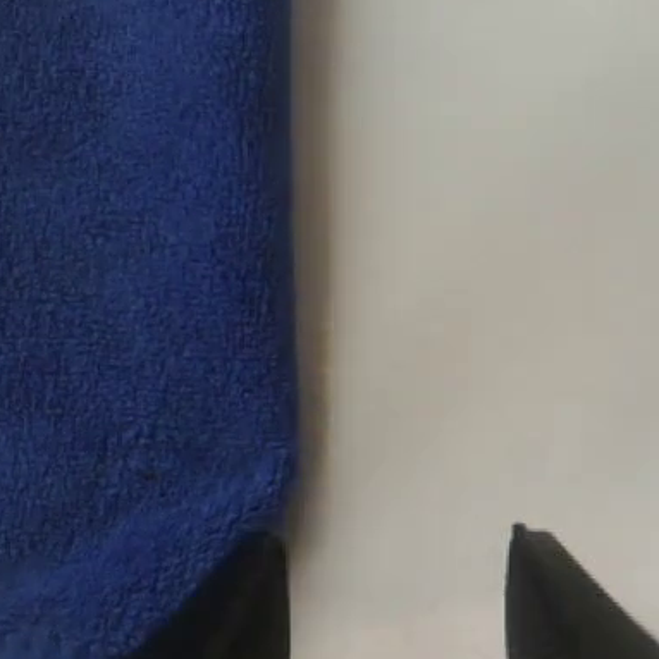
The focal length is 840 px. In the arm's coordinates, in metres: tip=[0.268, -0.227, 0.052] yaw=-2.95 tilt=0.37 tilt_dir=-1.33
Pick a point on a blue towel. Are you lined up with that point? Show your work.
Blue towel: pixel (64, 301)
Going straight down, the gripper lands at: (398, 527)
Error right in the image ≈ -0.064 m
Error up in the image ≈ 0.045 m
Image right, in the arm's axes = (cos(yaw), sin(yaw)) = (cos(-2.95), sin(-2.95)) = (-0.982, -0.190)
Image up, in the arm's axes = (-sin(yaw), cos(yaw)) = (0.190, -0.982)
Move = error right × image right + error up × image up = -0.064 × (-0.982, -0.190) + 0.045 × (0.190, -0.982) = (0.071, -0.032) m
New position = tip + move = (0.268, -0.227) + (0.071, -0.032) = (0.339, -0.259) m
Length of the move = √(0.071² + (-0.032)²) = 0.078 m
Lined up (within 0.02 m)? 0.078 ≥ 0.02, so no
